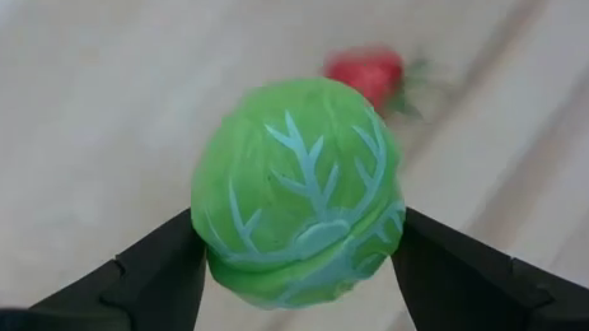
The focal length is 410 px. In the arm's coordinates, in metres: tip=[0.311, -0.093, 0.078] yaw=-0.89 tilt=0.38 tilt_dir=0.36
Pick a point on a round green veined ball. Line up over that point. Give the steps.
Round green veined ball: pixel (300, 210)
Spot straight below the gripper: (303, 228)
Gap right in the image ≈ -0.007 m
Gap up in the image ≈ 0.008 m
Image right, in the arm's axes = (cos(yaw), sin(yaw)) = (cos(-0.89), sin(-0.89)) = (0.629, -0.777)
Image up, in the arm's axes = (-sin(yaw), cos(yaw)) = (0.777, 0.629)
Move = gap right × image right + gap up × image up = -0.007 × (0.629, -0.777) + 0.008 × (0.777, 0.629) = (0.002, 0.010) m
Goal = tip + move = (0.311, -0.093) + (0.002, 0.010) = (0.313, -0.083) m
Distance to move = √(0.002² + 0.010²) = 0.010 m
Lined up before moving (within 0.02 m)? 0.010 < 0.02, so yes
